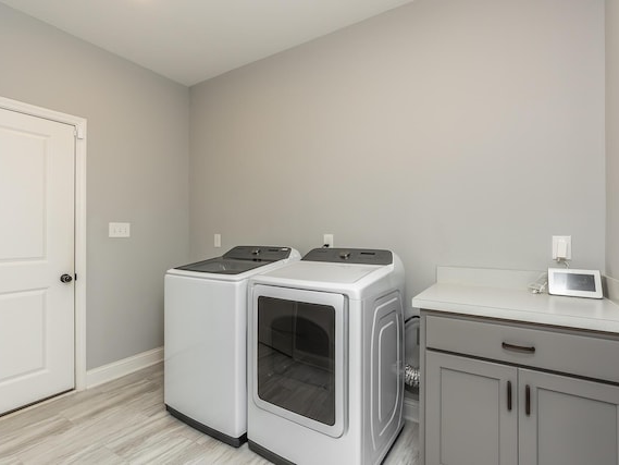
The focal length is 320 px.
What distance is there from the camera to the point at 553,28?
165 cm

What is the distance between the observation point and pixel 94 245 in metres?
2.51

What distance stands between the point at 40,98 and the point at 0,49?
0.31 meters

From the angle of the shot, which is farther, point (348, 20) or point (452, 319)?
point (348, 20)

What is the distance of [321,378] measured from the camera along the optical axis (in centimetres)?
153

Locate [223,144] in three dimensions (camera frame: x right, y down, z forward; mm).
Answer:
(-789, -808, 2968)

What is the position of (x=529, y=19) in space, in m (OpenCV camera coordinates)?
(1.16, -1.13, 1.71)

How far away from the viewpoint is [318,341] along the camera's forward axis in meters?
1.53

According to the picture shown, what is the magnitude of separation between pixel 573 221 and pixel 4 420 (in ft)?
11.4

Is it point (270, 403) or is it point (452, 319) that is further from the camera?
point (270, 403)

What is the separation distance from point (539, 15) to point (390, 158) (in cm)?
102

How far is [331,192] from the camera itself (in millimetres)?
2364

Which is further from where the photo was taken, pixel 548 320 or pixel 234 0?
pixel 234 0

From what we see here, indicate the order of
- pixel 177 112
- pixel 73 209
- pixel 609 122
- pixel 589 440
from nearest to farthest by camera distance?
pixel 589 440 < pixel 609 122 < pixel 73 209 < pixel 177 112

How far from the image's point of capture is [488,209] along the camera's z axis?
182 centimetres

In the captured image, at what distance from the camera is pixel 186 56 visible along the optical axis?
8.78ft

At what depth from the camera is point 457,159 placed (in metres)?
1.91

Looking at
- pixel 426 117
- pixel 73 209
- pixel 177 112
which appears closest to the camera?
pixel 426 117

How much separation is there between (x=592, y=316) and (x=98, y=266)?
3009 millimetres

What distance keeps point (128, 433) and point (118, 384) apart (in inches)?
30.3

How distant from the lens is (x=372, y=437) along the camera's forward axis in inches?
60.6

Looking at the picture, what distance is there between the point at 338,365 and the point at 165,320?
1.22 m

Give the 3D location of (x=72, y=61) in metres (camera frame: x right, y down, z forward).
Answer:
(-1.75, -1.26, 2.38)
